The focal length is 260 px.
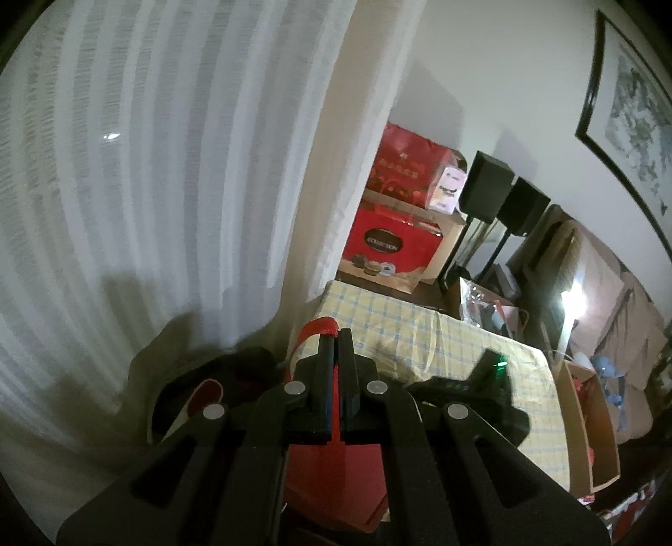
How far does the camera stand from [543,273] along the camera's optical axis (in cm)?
93.1

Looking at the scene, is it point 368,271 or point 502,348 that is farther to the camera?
point 368,271

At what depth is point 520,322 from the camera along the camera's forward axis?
84.1 centimetres

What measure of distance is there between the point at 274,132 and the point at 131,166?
0.18m

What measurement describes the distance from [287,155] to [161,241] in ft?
0.64

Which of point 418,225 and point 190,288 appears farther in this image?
point 418,225

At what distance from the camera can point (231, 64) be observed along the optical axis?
179 mm

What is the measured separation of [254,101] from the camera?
0.24 m

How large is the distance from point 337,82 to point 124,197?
288 mm

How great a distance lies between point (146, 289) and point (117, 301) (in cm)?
5.3

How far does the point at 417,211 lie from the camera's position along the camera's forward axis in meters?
0.75

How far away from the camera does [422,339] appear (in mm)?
450

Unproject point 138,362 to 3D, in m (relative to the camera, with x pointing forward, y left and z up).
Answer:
(0.294, 0.300, -0.143)

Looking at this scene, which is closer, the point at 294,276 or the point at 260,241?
the point at 260,241

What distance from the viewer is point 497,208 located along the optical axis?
0.78 metres

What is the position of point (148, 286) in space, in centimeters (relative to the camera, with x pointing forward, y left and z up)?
(27.7, 24.5, -2.2)

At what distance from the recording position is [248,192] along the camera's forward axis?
341 mm
